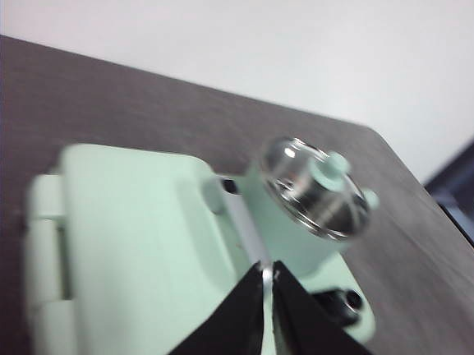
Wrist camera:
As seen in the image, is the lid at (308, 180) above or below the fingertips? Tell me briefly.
In the image, the lid at (308, 180) is above the fingertips.
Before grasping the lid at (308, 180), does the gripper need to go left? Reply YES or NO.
NO
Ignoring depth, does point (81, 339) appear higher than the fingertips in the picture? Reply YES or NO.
NO.
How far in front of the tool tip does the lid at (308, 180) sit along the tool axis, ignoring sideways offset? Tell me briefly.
11.7 inches ahead.
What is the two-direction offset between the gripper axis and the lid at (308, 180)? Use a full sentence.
Move the gripper 1.8 inches to the right and 2.9 inches down.
